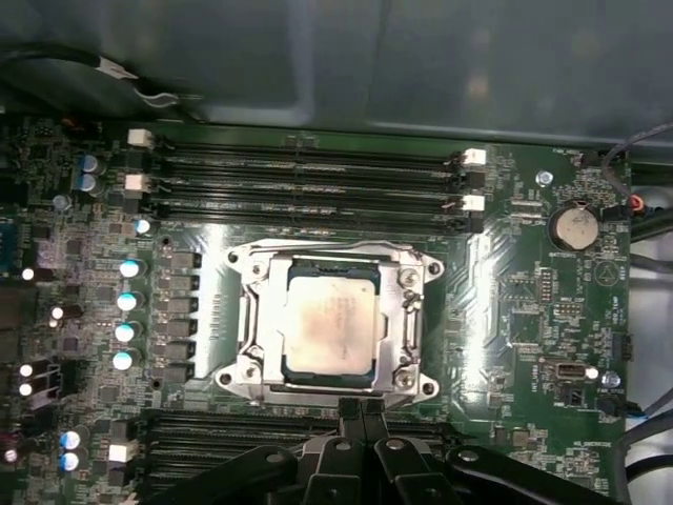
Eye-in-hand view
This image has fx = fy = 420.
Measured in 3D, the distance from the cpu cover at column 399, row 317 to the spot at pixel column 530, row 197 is 8.7 centimeters.
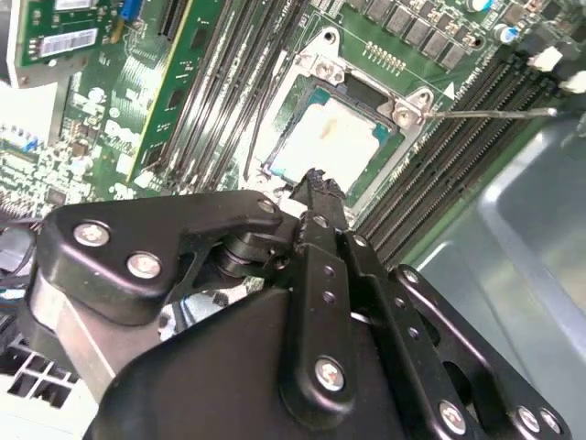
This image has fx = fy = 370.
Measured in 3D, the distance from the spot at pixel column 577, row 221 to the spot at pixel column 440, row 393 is 12.9 centimeters.
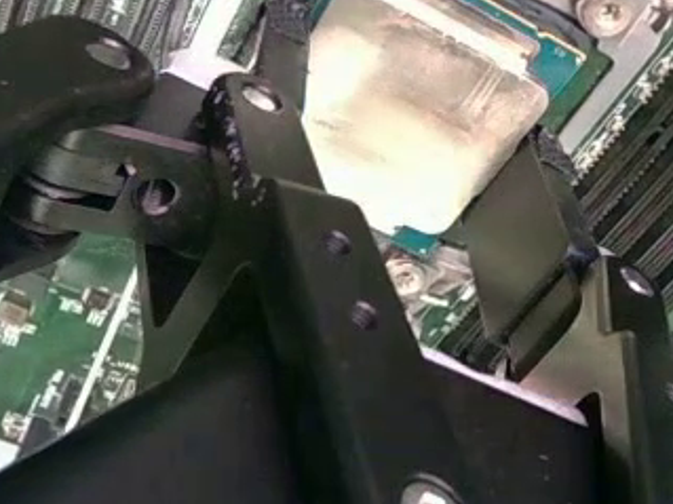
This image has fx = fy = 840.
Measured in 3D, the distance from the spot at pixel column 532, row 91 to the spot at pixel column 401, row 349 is 7.7 centimeters.
